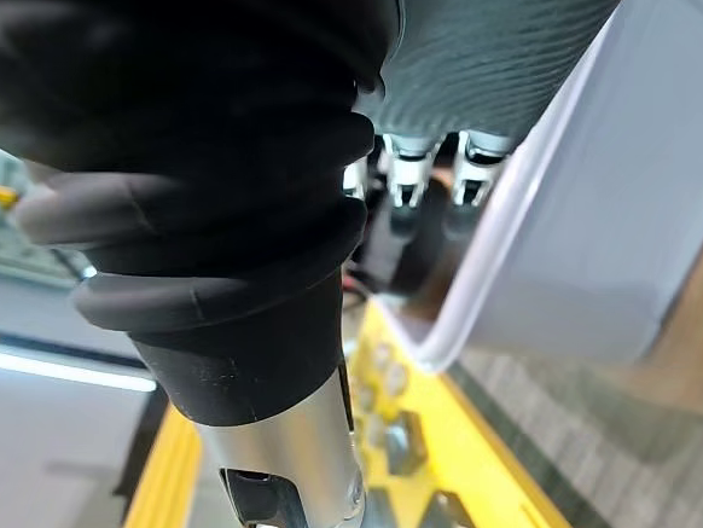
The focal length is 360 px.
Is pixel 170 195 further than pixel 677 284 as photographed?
No

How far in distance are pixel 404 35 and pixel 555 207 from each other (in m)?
0.290

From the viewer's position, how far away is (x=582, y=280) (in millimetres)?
359

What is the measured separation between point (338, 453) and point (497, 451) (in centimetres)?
60.4

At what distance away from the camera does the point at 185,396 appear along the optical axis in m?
0.068

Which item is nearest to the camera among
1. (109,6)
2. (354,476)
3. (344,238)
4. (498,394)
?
(109,6)

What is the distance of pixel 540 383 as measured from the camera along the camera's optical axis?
2.402 feet

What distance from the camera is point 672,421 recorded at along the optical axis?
1.695 ft

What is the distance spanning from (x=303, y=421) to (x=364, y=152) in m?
0.055

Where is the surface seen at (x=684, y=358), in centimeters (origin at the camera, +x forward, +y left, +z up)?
(44.6, -41.4, -11.7)

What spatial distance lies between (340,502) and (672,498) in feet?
2.156

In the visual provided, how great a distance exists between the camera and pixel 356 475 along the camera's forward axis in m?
0.091

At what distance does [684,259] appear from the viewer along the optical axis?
1.304 feet

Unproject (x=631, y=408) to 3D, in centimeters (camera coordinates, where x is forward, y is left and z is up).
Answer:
(57.2, -44.5, -23.1)

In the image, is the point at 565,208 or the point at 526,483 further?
the point at 526,483

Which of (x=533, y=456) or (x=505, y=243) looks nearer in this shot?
(x=505, y=243)

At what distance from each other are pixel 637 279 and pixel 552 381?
399 millimetres

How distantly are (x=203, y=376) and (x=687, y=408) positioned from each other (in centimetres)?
69.4

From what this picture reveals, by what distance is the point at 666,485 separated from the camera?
1.631 feet

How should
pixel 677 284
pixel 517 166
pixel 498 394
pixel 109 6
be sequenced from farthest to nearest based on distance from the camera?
1. pixel 498 394
2. pixel 677 284
3. pixel 517 166
4. pixel 109 6

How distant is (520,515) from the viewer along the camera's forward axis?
0.487 meters

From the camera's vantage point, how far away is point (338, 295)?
7.4 centimetres

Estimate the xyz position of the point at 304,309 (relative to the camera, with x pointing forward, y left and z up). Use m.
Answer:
(0.066, 0.008, -0.008)
